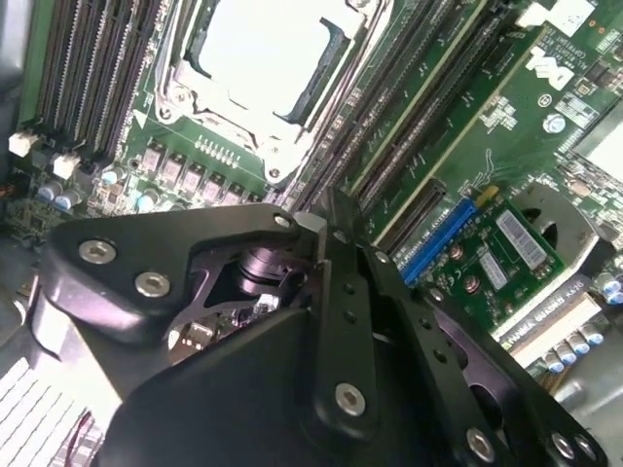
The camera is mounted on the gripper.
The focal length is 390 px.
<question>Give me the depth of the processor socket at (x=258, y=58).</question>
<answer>approx. 15.3 cm</answer>
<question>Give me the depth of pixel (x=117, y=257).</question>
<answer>approx. 7.4 cm</answer>
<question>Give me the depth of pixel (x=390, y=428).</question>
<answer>approx. 7.0 cm</answer>
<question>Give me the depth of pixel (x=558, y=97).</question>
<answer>approx. 15.8 cm</answer>
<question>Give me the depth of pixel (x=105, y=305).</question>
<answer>approx. 6.6 cm</answer>
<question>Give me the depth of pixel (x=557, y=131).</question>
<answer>approx. 16.3 cm</answer>
